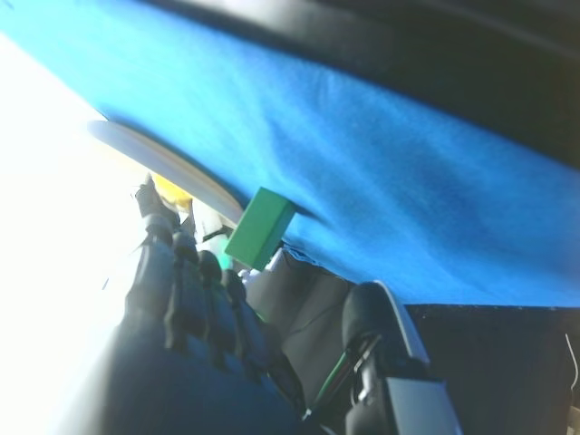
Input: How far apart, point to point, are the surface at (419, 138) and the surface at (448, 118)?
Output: ~1.1 cm
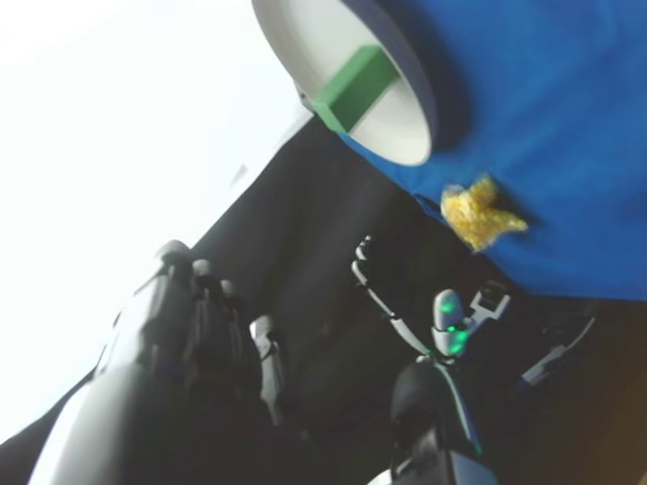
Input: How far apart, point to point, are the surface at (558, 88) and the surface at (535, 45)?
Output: ~2.0 cm
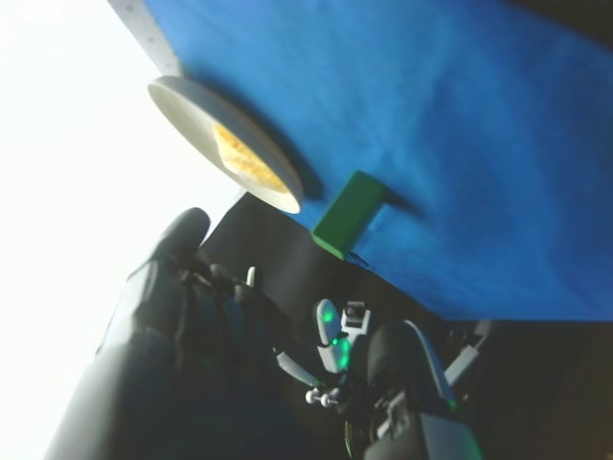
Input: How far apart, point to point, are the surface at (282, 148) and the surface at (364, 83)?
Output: ~11.6 cm
